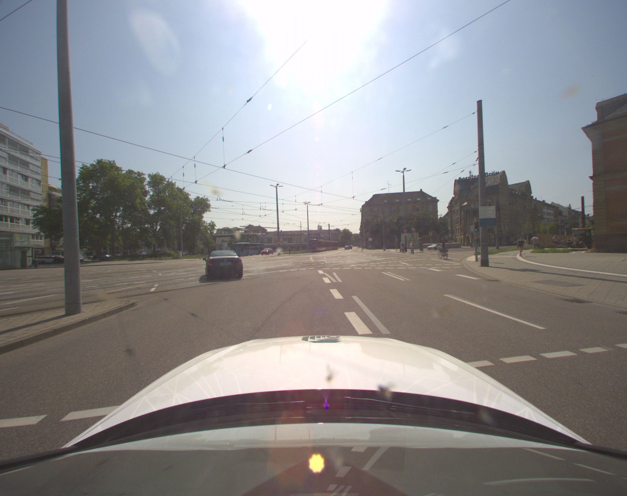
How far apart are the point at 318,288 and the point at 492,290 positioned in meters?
5.88

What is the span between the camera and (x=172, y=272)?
16.2 meters

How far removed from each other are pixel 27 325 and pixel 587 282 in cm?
1582

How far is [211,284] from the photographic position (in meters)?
9.86

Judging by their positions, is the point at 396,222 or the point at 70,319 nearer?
the point at 70,319

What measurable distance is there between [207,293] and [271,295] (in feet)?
7.86

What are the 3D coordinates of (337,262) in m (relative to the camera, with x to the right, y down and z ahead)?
(1.64, 1.37, 19.86)

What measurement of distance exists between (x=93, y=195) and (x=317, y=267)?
2091 inches

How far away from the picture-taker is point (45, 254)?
50.7 metres

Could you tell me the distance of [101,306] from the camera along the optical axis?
5.91 metres

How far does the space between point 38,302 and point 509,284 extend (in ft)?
52.6

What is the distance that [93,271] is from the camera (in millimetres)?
19880

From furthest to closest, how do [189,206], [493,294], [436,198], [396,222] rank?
[436,198], [396,222], [189,206], [493,294]

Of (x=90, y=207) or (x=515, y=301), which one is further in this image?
(x=90, y=207)

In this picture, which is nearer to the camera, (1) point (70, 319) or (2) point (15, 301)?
(1) point (70, 319)

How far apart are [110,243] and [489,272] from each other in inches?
2831

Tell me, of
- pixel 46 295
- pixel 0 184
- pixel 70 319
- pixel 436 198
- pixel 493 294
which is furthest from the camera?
pixel 436 198

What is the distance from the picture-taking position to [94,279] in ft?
44.4

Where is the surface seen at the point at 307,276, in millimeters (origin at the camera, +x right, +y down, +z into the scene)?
(-505, 1466, 11773)

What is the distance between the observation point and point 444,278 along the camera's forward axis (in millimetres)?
10731

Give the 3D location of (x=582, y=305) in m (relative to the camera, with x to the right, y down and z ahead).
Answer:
(6.71, 1.46, 5.95)

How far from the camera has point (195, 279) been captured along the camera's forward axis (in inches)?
455

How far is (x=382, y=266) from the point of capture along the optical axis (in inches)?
649
